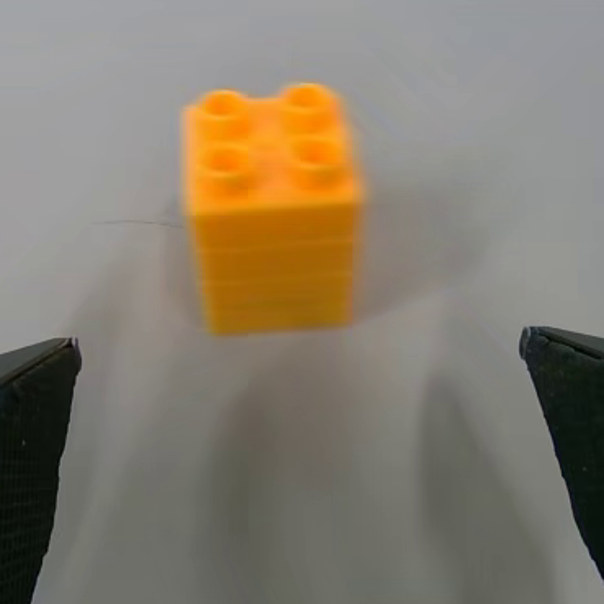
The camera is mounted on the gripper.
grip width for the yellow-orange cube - 3 cm
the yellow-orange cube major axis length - 5 cm
